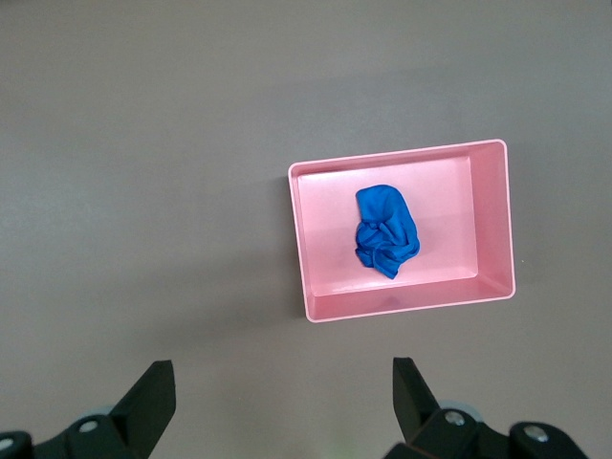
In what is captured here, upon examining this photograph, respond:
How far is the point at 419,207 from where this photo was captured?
0.638 metres

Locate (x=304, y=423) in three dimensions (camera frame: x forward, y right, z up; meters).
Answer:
(0.683, -0.007, -0.357)

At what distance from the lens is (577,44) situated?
0.606 meters

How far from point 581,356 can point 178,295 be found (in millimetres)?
738

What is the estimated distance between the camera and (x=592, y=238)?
64.4cm

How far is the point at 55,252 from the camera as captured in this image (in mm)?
644

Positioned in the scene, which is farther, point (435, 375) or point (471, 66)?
point (435, 375)

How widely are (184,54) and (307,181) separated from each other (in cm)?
29.0

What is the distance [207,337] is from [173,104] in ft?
1.335

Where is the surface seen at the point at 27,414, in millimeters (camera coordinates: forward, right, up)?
(678, -519, -339)

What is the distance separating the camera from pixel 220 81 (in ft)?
2.006

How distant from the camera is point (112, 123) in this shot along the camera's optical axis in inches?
24.36

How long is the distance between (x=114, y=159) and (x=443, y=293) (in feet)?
1.951

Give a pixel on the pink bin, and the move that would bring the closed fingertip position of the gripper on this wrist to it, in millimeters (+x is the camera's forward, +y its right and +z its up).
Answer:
(491, 226), offset (426, 305, 68)

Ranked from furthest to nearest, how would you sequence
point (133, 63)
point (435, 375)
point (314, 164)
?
point (435, 375), point (133, 63), point (314, 164)

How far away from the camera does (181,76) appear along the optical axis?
61.0cm

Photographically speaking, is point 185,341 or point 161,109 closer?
point 161,109

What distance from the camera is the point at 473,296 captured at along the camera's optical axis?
0.577 meters
